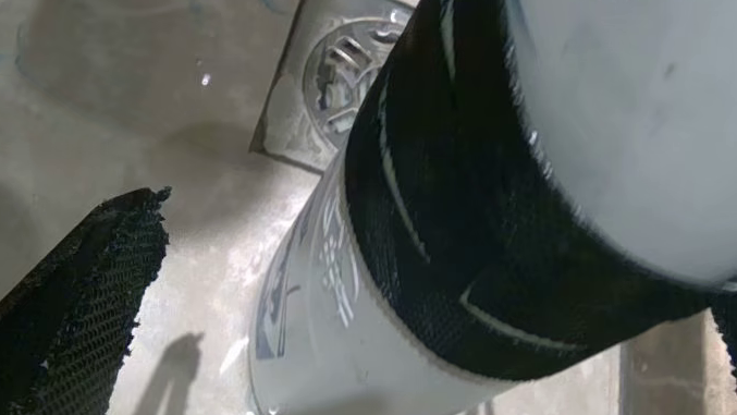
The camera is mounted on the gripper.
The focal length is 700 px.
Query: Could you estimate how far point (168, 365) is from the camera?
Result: Approx. 23 centimetres.
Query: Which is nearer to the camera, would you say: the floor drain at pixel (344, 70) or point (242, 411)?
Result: Point (242, 411).
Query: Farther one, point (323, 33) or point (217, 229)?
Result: Point (323, 33).
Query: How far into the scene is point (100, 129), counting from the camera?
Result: Approx. 26 centimetres.
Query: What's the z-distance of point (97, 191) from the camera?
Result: Approx. 25 centimetres.
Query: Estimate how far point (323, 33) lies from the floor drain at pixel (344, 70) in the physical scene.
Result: Approx. 2 centimetres.
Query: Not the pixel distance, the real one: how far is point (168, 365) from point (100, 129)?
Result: Approx. 9 centimetres.
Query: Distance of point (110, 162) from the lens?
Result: Approx. 26 centimetres.
